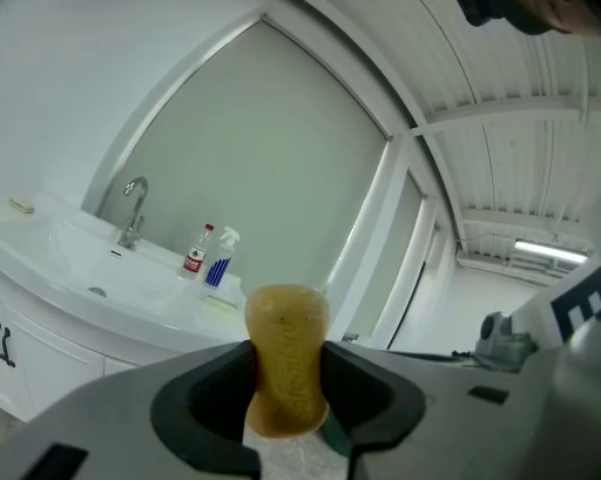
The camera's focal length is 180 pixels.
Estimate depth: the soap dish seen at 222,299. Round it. The depth is 56cm.
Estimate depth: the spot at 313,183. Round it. The depth is 127cm.
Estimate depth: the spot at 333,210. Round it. The depth is 140cm.
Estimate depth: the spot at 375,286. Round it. The depth is 183cm.
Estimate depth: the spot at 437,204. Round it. The depth is 222cm.
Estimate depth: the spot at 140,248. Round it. The depth is 53cm.
